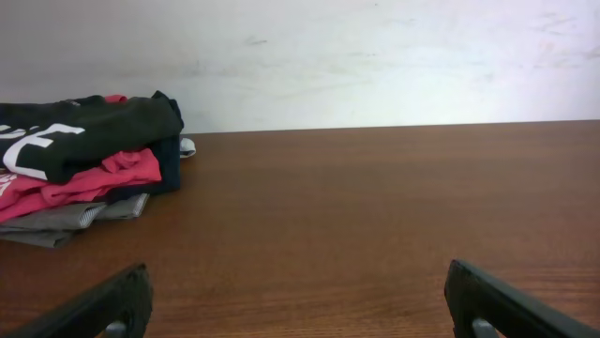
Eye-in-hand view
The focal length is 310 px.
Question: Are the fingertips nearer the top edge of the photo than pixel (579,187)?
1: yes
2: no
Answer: 2

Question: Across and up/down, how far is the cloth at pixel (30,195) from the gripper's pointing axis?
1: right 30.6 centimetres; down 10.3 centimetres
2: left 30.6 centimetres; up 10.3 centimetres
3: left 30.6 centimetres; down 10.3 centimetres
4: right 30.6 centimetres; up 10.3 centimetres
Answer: 3

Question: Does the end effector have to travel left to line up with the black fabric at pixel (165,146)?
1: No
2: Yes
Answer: 2

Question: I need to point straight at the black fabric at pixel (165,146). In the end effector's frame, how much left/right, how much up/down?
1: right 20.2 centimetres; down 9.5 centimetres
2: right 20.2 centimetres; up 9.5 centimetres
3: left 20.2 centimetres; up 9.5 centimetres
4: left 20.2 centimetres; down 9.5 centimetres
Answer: 4

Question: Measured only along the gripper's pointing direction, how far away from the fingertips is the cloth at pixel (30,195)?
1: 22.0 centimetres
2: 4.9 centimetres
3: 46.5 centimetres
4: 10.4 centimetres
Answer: 1

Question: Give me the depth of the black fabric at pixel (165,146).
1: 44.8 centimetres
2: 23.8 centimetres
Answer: 1

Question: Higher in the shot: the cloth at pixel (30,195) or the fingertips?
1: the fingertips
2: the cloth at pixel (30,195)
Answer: 2

